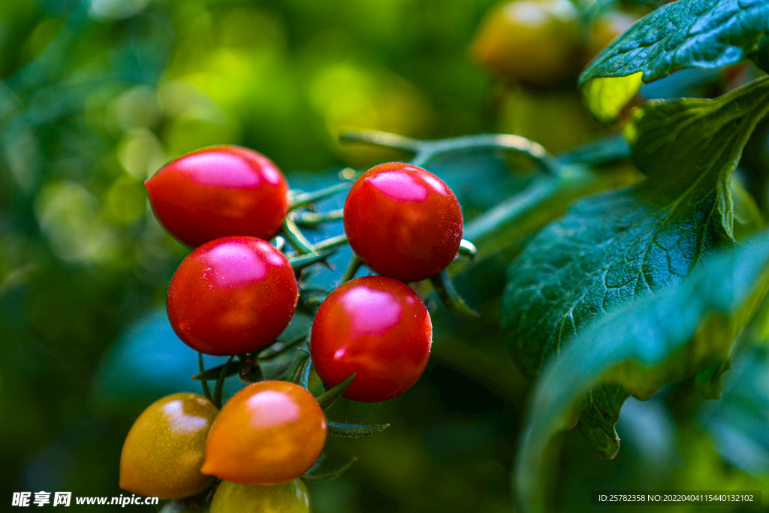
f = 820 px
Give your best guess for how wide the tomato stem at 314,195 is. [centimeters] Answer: Around 0.3cm, I'd say.
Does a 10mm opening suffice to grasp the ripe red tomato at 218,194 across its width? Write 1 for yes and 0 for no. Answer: 0
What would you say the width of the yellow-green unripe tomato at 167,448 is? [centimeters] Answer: 2.0cm, roughly.
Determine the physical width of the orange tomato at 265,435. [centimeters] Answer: That'd be about 2.6cm.
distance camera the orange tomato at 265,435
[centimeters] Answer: 16.0cm.
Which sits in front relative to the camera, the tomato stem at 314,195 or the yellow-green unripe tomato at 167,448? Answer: The yellow-green unripe tomato.
